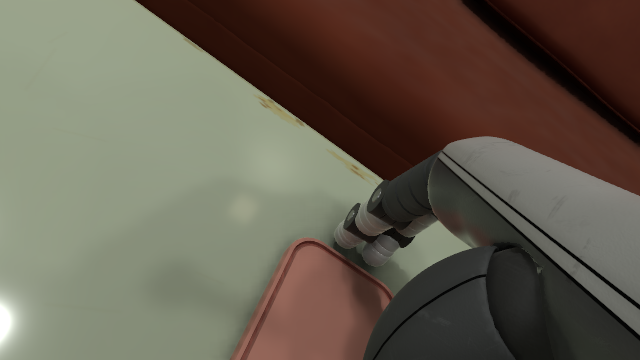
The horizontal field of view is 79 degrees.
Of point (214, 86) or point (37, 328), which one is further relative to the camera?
point (214, 86)

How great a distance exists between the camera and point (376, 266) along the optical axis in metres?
0.280

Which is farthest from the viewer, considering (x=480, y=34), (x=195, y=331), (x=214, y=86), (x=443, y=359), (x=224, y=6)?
(x=480, y=34)

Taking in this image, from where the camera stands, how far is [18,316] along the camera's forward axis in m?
0.168

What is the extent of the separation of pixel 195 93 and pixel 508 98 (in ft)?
1.358

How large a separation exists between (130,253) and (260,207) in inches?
3.46

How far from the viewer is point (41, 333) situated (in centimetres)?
16.8

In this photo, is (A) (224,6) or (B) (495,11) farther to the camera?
(B) (495,11)

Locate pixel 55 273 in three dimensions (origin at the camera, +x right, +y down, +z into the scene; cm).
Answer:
(-12.5, 4.4, 18.4)

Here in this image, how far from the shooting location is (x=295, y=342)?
0.708 feet

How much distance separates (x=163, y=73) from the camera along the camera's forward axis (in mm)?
293

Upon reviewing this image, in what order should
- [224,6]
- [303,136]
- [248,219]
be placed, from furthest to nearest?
1. [224,6]
2. [303,136]
3. [248,219]

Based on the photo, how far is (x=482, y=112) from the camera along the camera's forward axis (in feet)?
1.460

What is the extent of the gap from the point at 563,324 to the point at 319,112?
1.239ft

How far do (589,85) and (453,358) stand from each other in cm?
79.4

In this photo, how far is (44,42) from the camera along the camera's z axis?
0.254 m

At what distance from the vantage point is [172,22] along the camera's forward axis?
0.425m

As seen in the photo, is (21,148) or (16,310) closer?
(16,310)

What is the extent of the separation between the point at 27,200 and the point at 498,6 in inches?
28.84

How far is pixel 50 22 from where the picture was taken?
266 millimetres

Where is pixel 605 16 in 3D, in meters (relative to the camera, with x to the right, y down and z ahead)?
(0.485, -0.278, 0.662)

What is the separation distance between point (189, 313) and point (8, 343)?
0.244 feet

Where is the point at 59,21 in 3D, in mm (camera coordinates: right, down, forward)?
(-181, -110, 271)
